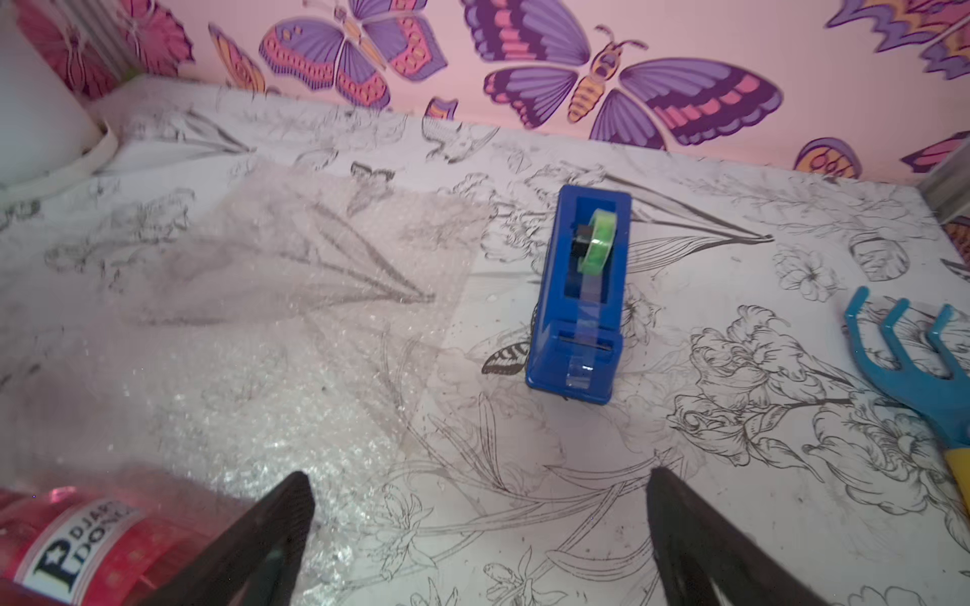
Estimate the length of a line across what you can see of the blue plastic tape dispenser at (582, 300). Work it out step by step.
Actual size ≈ 15.5 cm
Endpoints: (567, 397), (601, 190)
Apparent size = sqrt((601 - 567)^2 + (397 - 190)^2) = 210 px
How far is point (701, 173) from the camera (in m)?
0.394
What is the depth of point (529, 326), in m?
0.288
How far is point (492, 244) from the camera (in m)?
0.343
